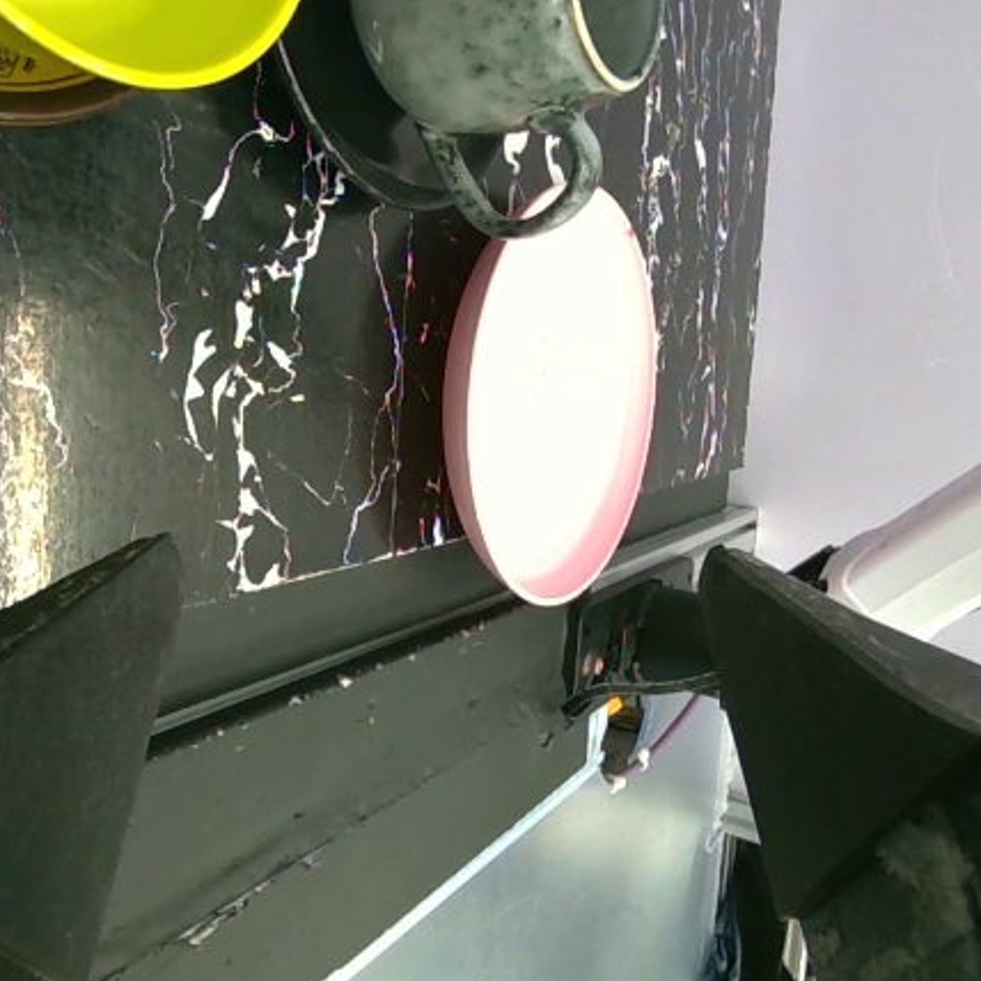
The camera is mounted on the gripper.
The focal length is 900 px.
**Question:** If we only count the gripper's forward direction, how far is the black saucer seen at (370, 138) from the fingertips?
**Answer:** The forward distance from the fingertips along the gripper's axis to the black saucer seen at (370, 138) is 19.8 centimetres.

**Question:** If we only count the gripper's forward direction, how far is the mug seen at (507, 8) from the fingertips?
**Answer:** The forward distance from the fingertips along the gripper's axis to the mug seen at (507, 8) is 17.7 centimetres.

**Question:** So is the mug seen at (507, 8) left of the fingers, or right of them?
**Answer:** To reach the mug seen at (507, 8), the hand has to go right.

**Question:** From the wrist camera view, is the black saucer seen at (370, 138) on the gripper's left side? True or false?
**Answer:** True

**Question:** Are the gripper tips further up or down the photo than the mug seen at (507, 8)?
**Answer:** The gripper tips are further down in the photo.

